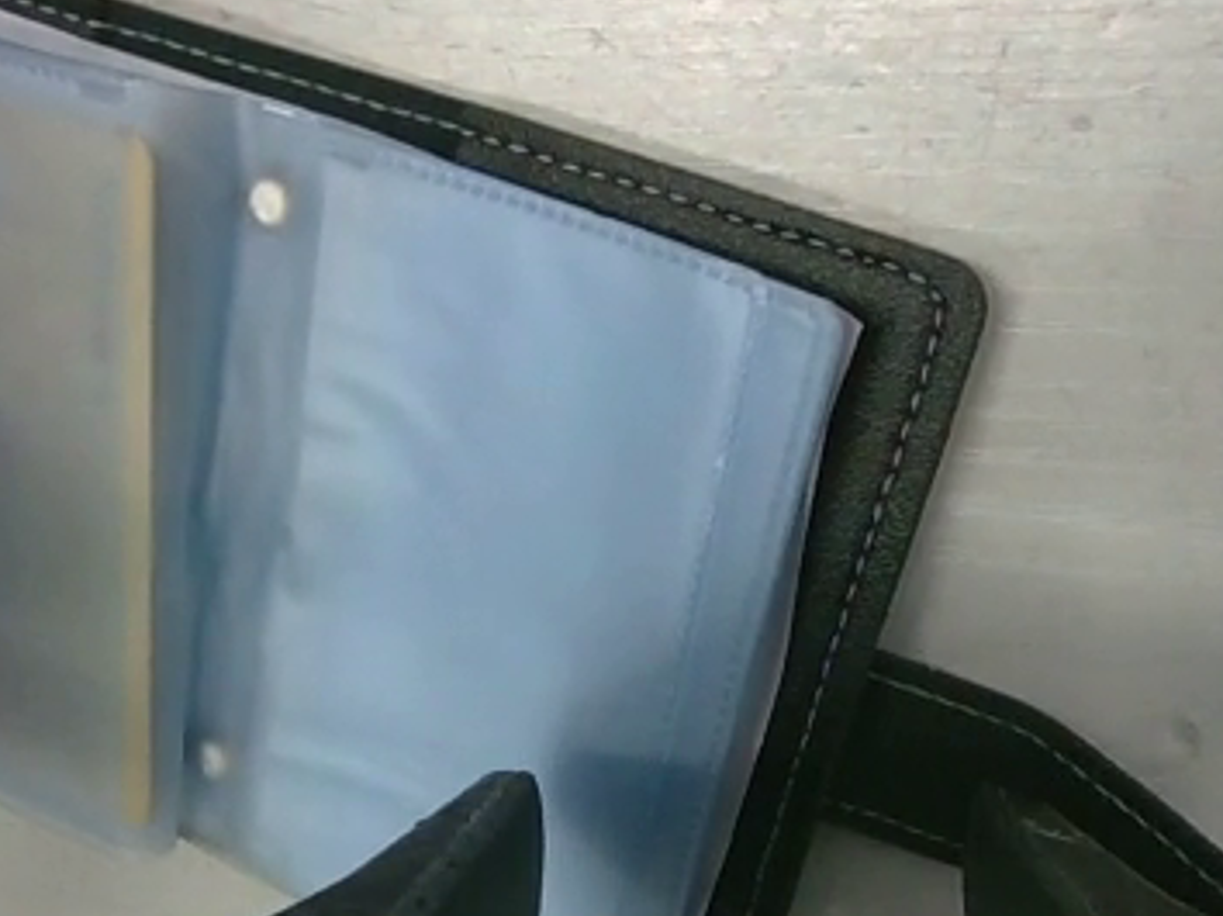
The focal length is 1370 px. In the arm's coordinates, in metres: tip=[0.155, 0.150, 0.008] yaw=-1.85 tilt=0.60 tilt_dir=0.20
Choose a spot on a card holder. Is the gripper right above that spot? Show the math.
Card holder: pixel (405, 444)
Going straight down, the gripper lands at: (755, 795)
Offset right in the image: about -0.040 m
Offset up in the image: about 0.037 m
Image right, in the arm's axes = (cos(yaw), sin(yaw)) = (cos(-1.85), sin(-1.85)) = (-0.276, -0.961)
Image up, in the arm's axes = (-sin(yaw), cos(yaw)) = (0.961, -0.276)
Move = offset right * image right + offset up * image up = -0.040 * (-0.276, -0.961) + 0.037 * (0.961, -0.276) = (0.047, 0.028) m
Goal = tip + move = (0.155, 0.150) + (0.047, 0.028) = (0.202, 0.178) m
Length of the move = sqrt(0.047^2 + 0.028^2) = 0.055 m
Lined up (within 0.02 m)? 0.055 >= 0.02, so no
